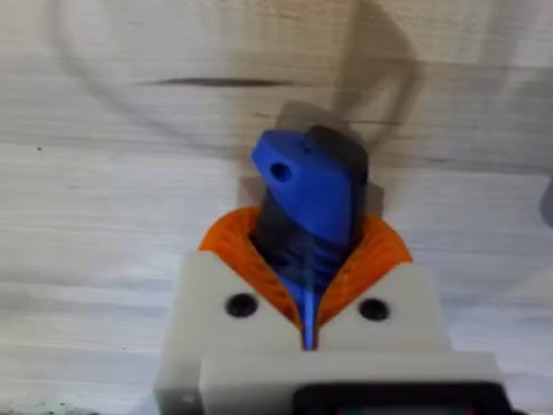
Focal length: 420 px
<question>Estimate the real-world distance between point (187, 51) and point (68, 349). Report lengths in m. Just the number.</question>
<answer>0.216</answer>
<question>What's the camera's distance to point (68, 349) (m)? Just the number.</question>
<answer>0.283</answer>
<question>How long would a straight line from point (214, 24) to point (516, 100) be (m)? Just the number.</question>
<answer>0.125</answer>
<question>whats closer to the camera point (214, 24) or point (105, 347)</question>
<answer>point (214, 24)</answer>
